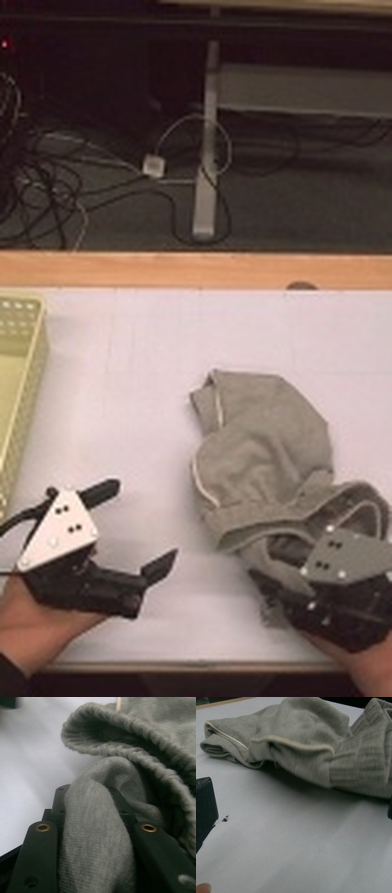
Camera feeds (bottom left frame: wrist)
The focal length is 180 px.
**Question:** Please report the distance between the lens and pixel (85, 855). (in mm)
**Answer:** 62 mm

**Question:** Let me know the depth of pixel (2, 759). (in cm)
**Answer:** 16.1 cm

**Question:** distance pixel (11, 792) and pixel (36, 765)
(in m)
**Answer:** 0.037 m

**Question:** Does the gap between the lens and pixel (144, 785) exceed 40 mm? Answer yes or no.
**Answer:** yes

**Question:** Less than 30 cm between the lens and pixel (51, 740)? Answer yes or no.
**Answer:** yes

